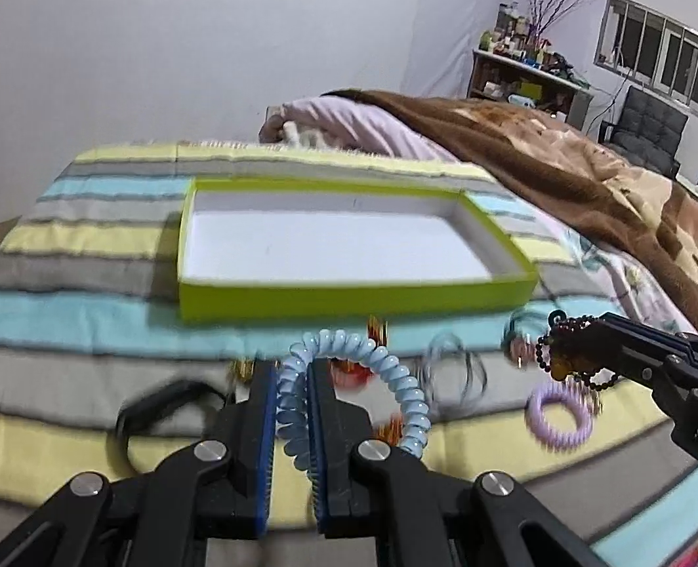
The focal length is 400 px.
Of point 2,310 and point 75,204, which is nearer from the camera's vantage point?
point 2,310

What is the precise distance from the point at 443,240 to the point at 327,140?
17.88 inches

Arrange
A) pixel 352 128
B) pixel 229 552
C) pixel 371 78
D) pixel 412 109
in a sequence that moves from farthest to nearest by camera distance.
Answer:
pixel 371 78 > pixel 412 109 > pixel 352 128 > pixel 229 552

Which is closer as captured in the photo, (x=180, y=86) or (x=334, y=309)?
(x=334, y=309)

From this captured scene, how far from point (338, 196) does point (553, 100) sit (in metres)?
2.432

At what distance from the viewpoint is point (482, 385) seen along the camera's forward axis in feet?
0.824

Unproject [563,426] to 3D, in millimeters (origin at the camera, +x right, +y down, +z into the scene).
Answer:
(148, 96, 232)

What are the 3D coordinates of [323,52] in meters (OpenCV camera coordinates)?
(-0.079, -0.947, 1.466)

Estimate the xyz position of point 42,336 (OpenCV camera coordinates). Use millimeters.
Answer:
(-191, 36, 199)

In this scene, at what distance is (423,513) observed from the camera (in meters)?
0.062

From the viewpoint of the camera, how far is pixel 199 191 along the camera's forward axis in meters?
0.339

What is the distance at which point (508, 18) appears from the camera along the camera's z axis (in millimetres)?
2141

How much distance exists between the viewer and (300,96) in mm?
1522

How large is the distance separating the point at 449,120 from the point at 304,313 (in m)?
0.716

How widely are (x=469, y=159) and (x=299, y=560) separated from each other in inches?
29.37

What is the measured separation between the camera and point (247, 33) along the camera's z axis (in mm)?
1199

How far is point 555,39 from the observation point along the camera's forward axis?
207.1 cm

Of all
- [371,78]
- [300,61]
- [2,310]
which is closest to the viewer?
[2,310]

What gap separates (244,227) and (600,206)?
0.761 m

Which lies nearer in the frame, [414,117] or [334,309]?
[334,309]

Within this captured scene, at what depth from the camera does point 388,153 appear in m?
0.698

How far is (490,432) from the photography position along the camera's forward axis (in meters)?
0.222

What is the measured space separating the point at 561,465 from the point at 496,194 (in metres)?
0.397
